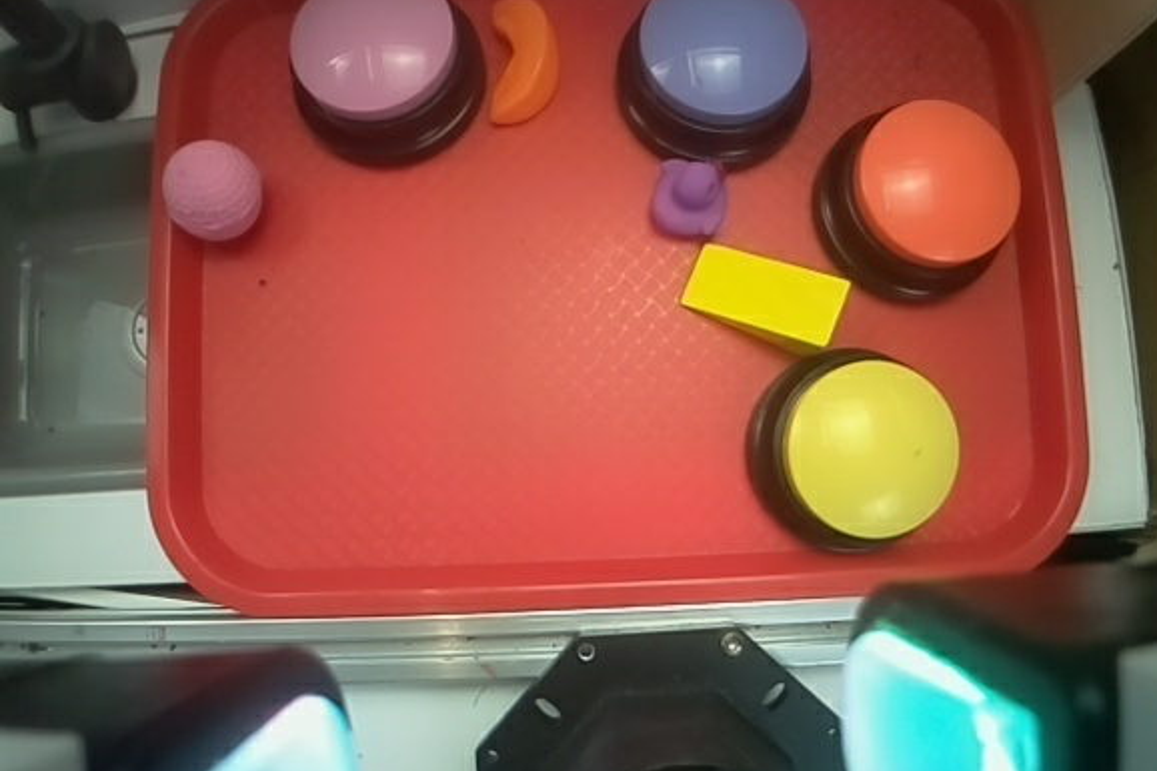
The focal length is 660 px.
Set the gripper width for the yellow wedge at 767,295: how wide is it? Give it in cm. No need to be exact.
3 centimetres

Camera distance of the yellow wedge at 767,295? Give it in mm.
277 millimetres

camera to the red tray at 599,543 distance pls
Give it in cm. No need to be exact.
29 centimetres

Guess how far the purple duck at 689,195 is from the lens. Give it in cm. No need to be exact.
27 centimetres

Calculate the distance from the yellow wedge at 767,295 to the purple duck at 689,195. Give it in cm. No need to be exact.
5 centimetres

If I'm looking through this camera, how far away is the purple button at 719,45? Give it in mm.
263 millimetres

